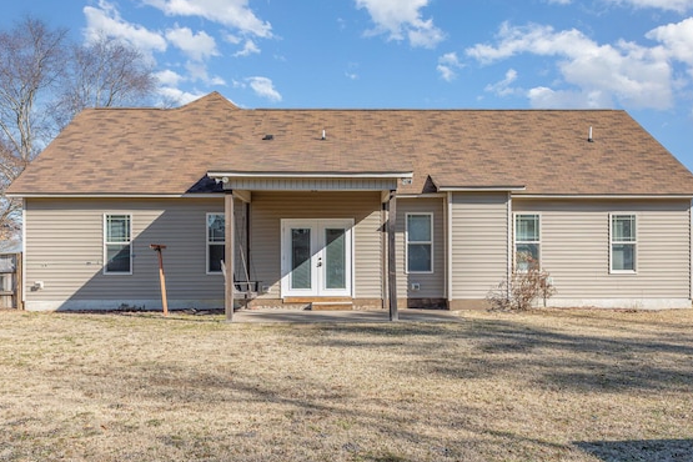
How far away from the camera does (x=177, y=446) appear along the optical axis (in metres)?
4.20

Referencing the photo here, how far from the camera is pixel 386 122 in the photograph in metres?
15.6

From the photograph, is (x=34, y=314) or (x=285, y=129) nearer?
(x=34, y=314)

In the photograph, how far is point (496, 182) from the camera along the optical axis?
12.3 m

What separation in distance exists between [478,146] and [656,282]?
5509 millimetres

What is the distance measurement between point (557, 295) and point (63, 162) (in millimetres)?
12656

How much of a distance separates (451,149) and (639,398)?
9.68 meters

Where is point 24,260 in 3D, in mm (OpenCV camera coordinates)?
(-7622, 692, 12884)

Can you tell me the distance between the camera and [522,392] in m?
5.76

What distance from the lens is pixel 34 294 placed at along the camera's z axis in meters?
13.0

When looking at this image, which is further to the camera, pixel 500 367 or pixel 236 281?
pixel 236 281

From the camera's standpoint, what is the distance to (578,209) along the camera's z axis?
13016 mm

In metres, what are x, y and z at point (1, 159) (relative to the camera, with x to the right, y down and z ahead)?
(-15.28, -3.19, 24.12)

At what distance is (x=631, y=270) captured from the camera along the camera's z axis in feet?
43.0

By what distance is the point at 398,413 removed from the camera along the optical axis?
16.4 feet

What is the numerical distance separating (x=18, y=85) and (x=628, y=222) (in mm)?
27849

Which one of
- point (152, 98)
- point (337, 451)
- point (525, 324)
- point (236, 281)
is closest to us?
point (337, 451)

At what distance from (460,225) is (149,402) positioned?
8.61 m

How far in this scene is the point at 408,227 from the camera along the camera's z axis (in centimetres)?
1300

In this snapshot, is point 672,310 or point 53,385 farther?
point 672,310

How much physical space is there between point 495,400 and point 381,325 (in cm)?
506

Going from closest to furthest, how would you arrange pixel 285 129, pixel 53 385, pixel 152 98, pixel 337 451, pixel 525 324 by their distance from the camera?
pixel 337 451 → pixel 53 385 → pixel 525 324 → pixel 285 129 → pixel 152 98

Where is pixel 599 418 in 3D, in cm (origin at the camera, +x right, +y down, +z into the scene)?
(229, 170, 488)
